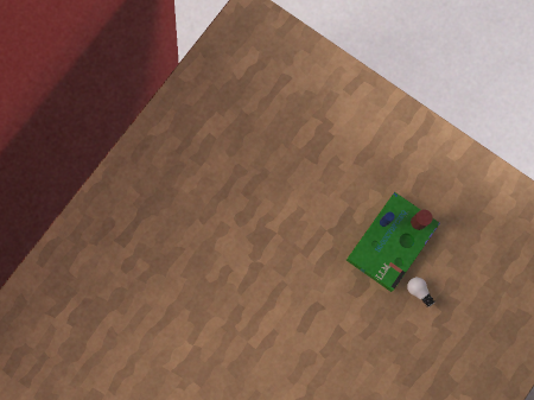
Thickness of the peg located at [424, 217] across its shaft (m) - 0.021 m
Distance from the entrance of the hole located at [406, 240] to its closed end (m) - 0.008 m
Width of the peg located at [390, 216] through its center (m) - 0.012 m
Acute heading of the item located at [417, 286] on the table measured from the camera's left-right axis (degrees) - 52 deg
